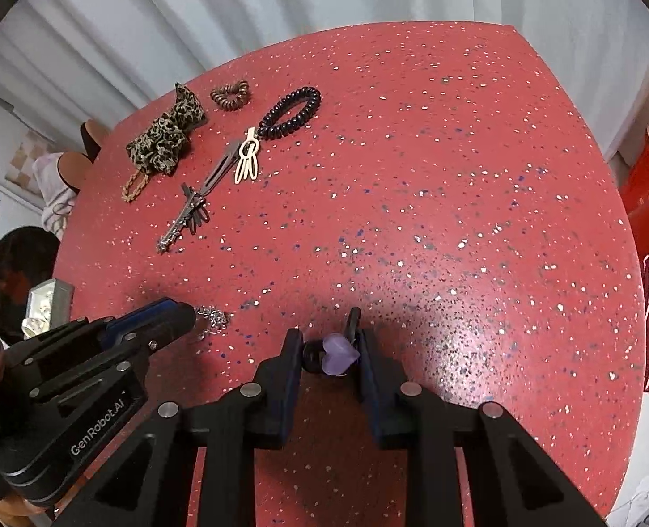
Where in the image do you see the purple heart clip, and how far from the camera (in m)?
(338, 354), 0.108 m

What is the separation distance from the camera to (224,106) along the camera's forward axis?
0.820ft

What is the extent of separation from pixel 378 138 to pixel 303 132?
6.3cm

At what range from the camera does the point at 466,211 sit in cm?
14.9

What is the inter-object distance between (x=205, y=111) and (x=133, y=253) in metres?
0.18

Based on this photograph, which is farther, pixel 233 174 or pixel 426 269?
pixel 233 174

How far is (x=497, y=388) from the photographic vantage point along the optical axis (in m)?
0.12

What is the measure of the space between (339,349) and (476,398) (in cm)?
8.3

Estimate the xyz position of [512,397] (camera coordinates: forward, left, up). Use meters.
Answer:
(0.110, -0.101, -0.072)

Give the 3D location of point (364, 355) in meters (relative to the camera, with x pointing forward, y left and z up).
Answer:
(0.102, -0.015, -0.035)

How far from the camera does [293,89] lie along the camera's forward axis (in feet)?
0.77

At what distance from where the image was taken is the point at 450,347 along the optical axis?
0.13 meters

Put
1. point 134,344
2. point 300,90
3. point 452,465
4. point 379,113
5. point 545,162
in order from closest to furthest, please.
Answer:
point 452,465, point 134,344, point 545,162, point 379,113, point 300,90

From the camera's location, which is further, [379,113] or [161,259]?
[161,259]

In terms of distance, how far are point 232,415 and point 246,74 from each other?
0.36m

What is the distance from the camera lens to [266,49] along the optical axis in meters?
0.29

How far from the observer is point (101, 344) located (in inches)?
4.42

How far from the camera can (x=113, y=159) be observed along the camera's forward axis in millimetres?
344
